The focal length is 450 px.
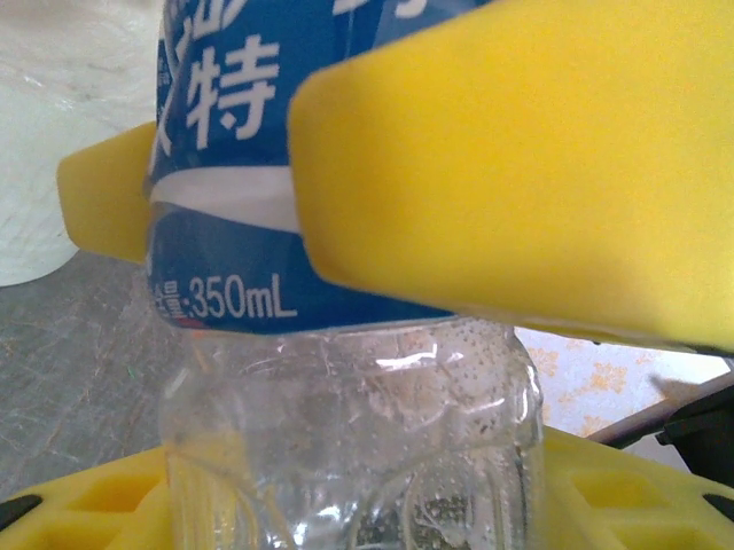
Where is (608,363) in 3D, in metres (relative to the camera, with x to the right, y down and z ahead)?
(0.338, 0.120, 0.614)

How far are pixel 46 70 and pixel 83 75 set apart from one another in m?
0.016

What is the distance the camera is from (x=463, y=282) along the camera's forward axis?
0.038m

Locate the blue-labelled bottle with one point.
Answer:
(229, 264)

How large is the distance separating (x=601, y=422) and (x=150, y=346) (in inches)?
22.82

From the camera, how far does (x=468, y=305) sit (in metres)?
0.040

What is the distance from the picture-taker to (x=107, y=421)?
38.0 centimetres

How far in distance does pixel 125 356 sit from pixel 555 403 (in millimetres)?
531

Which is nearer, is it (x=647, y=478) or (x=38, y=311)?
(x=647, y=478)

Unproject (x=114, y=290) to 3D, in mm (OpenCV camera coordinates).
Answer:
(-255, 15, 462)

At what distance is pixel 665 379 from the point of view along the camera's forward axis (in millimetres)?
619

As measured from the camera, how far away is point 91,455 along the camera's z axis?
1.168ft

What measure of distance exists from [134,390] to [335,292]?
17.17 inches

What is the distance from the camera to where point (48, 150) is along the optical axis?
279 mm

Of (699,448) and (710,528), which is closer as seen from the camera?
(710,528)

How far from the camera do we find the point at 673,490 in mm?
61

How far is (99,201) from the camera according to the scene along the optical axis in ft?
0.233

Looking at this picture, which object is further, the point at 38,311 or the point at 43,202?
the point at 38,311
